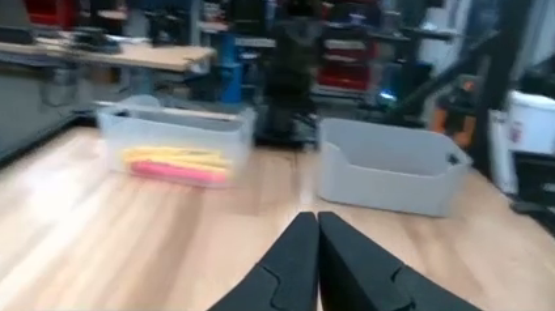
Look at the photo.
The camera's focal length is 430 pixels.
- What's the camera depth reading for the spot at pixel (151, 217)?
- about 18.9 inches
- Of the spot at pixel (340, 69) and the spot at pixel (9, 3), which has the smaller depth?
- the spot at pixel (9, 3)
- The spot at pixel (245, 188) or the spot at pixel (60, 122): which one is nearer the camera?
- the spot at pixel (245, 188)
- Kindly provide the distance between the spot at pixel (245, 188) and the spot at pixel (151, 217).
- about 5.6 inches
